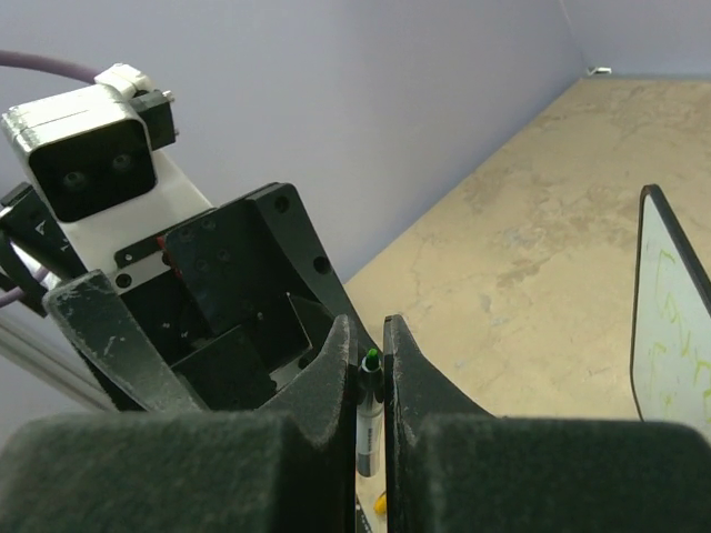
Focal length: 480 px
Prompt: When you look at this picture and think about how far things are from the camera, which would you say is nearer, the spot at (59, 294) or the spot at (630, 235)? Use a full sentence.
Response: Of the spot at (59, 294) and the spot at (630, 235), the shallower in depth is the spot at (59, 294).

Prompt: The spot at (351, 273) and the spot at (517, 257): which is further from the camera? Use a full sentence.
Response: Between the spot at (517, 257) and the spot at (351, 273), the one that lies farther from the camera is the spot at (351, 273).

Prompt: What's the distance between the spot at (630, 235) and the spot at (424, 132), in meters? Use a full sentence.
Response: Taking depth into account, the spot at (630, 235) and the spot at (424, 132) are 0.406 m apart.

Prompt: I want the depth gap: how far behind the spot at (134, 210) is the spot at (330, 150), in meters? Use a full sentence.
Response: Taking the spot at (134, 210) as the reference, the spot at (330, 150) is farther away by 0.587 m.

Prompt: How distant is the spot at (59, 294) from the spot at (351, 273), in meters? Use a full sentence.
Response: The distance separating the spot at (351, 273) and the spot at (59, 294) is roughly 0.715 m.

